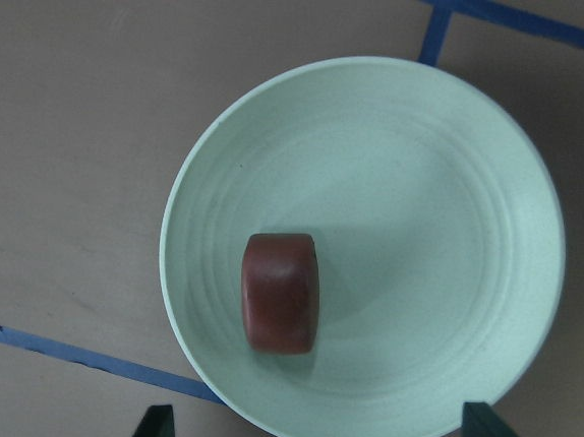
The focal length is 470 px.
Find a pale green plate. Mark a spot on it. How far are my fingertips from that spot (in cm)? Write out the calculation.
Where the fingertips would meet: at (314, 414), depth ≈ 16.0 cm
Pale green plate: at (421, 193), depth ≈ 24.9 cm
Ahead = object depth - fingertip depth = 24.9 - 16.0 = 8.9 cm
Right of the fingertips ≈ 6.3 cm
Down from the fingertips ≈ -8.5 cm
Straight-line distance = sqrt(ahead^2 + right^2 + down^2) = sqrt(8.9^2 + 6.3^2 + (-8.5)^2) = 13.8 cm
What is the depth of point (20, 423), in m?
0.279
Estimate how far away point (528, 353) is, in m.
0.237
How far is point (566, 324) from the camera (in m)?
0.260
